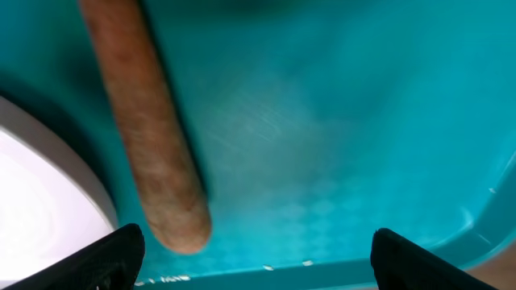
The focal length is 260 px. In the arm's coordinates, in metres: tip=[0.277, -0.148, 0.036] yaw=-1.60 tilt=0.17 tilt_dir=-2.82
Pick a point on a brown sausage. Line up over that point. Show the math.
Brown sausage: pixel (153, 138)
Where the gripper would land: (252, 163)
Error right in the picture ≈ -0.036 m
Error up in the picture ≈ 0.029 m
Picture right, in the arm's axes = (cos(yaw), sin(yaw)) = (cos(-1.60), sin(-1.60)) = (-0.029, -1.000)
Picture up, in the arm's axes = (-sin(yaw), cos(yaw)) = (1.000, -0.029)
Move = error right × picture right + error up × picture up = -0.036 × (-0.029, -1.000) + 0.029 × (1.000, -0.029) = (0.030, 0.035) m
New position = tip + move = (0.277, -0.148) + (0.030, 0.035) = (0.307, -0.113) m
Length of the move = √(0.030² + 0.035²) = 0.046 m
Lined up to begin with (within 0.02 m)? 0.046 ≥ 0.02, so no
